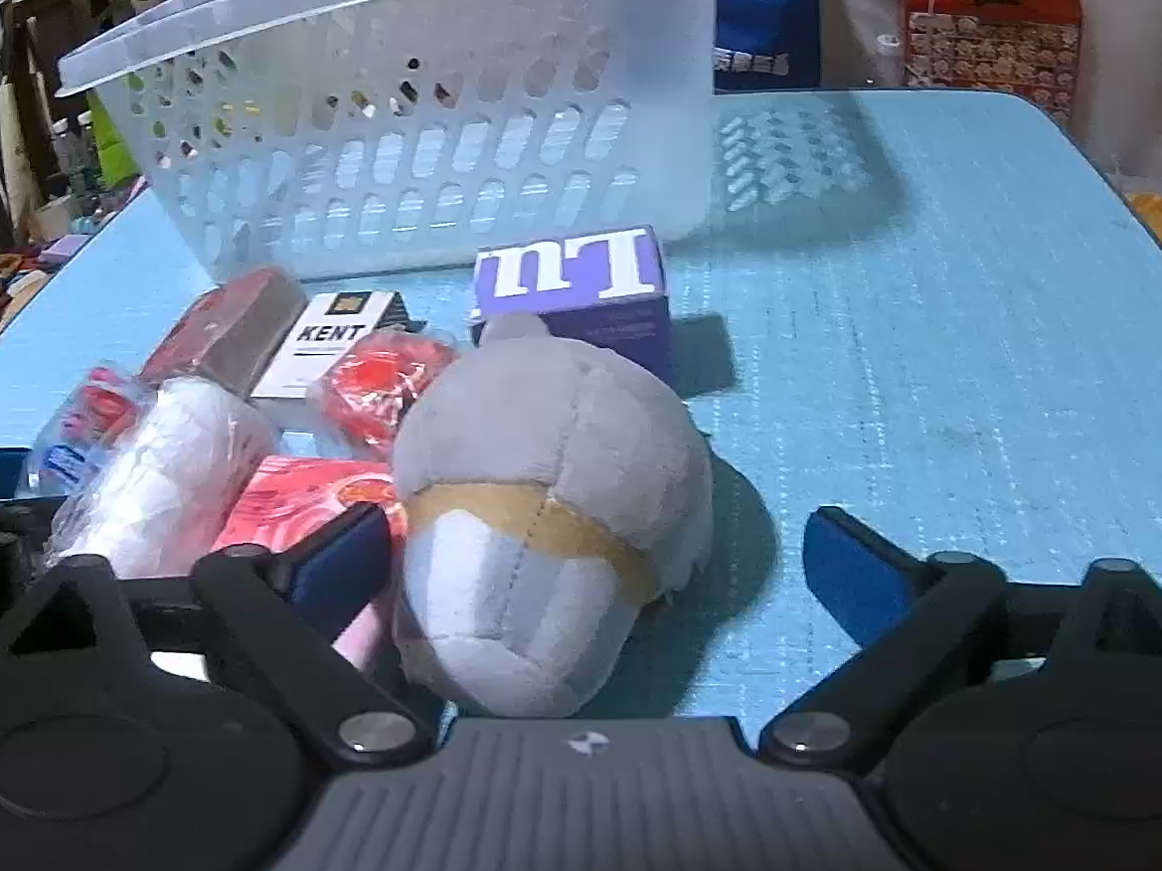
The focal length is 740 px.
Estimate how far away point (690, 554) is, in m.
0.149
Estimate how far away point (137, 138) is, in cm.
25.7
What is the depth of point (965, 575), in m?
0.084
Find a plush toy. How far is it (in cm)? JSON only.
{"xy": [550, 474], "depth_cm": 13.2}
